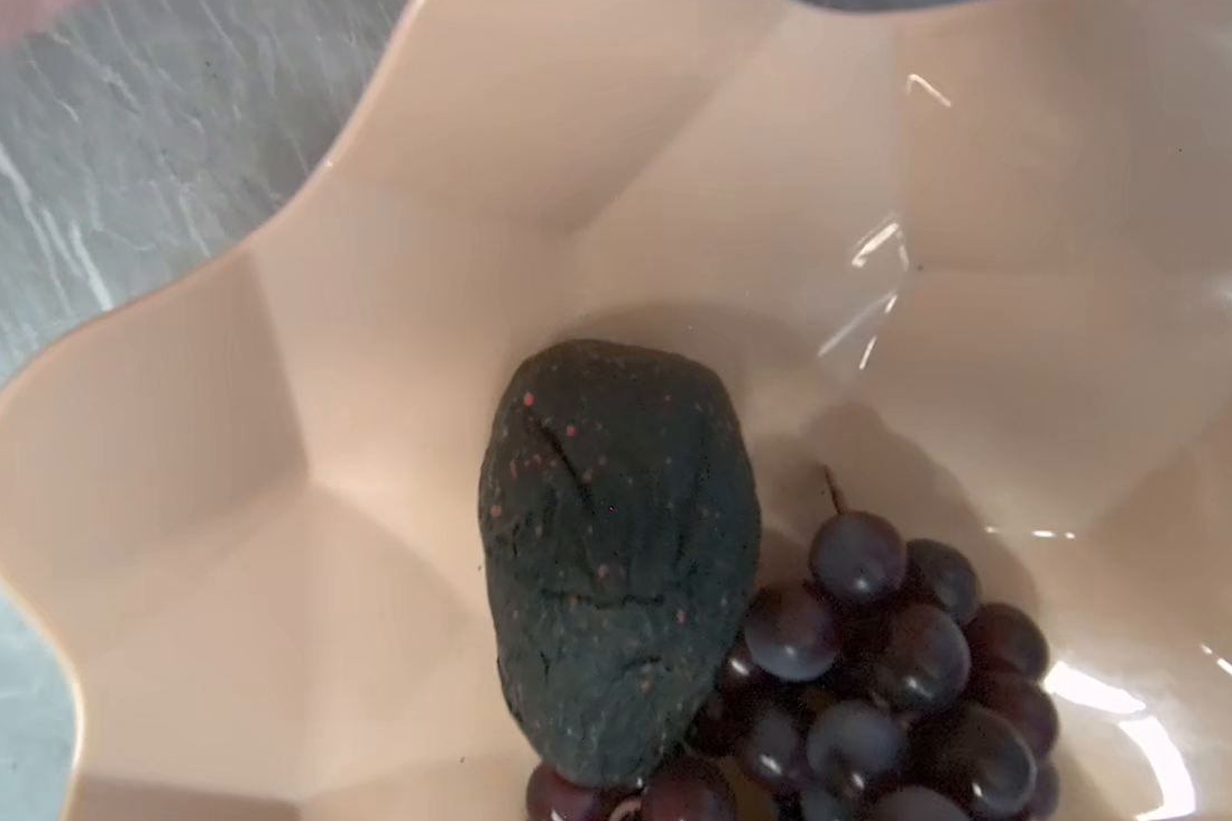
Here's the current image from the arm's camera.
the dark avocado measured width: 4.8 cm
est. length of the dark avocado: 8.2 cm
the scalloped peach bowl observed depth: 13.0 cm
